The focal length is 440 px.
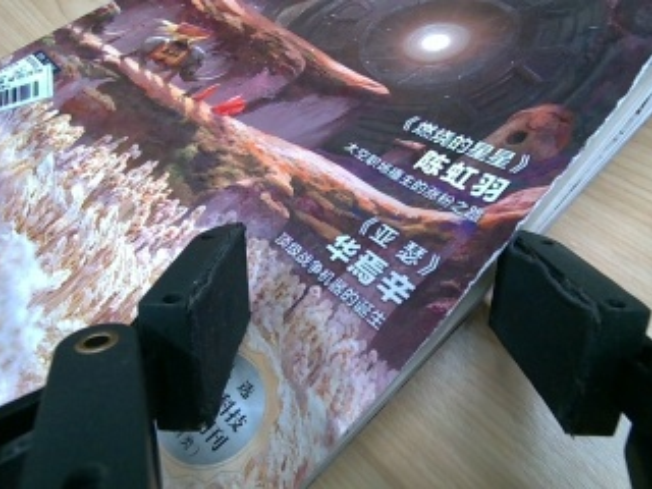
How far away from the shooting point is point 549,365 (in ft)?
0.24

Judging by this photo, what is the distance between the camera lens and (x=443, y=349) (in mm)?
95

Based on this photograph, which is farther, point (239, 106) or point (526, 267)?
point (239, 106)

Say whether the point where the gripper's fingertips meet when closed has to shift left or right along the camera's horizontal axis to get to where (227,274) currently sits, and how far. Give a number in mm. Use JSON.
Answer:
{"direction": "left", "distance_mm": 29}

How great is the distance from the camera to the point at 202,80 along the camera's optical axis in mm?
157

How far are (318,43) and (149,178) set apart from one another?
0.08m

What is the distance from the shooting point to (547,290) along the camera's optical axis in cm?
7.4

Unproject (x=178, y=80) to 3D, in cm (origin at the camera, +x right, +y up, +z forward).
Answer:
(-5.3, 5.9, 16.1)

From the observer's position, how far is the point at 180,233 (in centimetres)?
10.9

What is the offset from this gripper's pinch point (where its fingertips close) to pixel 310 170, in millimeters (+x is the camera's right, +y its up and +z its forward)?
(-15, 26, 4)

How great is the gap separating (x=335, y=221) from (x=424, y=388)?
4.3 centimetres

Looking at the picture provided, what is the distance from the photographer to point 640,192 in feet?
0.39

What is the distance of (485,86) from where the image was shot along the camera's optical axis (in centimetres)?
12.3

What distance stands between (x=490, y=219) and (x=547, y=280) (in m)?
0.02

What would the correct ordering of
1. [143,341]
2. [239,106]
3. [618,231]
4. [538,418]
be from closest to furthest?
[143,341] < [538,418] < [618,231] < [239,106]

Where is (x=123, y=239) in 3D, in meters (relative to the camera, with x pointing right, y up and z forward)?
(-0.050, 0.001, 0.111)

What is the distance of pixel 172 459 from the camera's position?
0.08m

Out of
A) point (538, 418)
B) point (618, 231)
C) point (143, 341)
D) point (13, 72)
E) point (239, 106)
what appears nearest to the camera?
point (143, 341)

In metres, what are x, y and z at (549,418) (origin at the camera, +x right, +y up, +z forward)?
(0.048, -0.037, 0.093)

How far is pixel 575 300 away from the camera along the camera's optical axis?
0.224 ft

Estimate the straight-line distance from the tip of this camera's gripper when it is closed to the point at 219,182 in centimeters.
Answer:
4.7

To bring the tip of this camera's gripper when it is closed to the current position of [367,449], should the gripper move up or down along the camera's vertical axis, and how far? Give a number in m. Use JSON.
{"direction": "down", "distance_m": 0.036}

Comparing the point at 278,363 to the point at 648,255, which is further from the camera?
the point at 648,255

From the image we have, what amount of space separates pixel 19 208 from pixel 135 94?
57 millimetres

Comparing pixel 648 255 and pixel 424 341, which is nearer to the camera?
pixel 424 341

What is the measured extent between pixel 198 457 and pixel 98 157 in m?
0.10

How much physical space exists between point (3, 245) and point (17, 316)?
27 millimetres
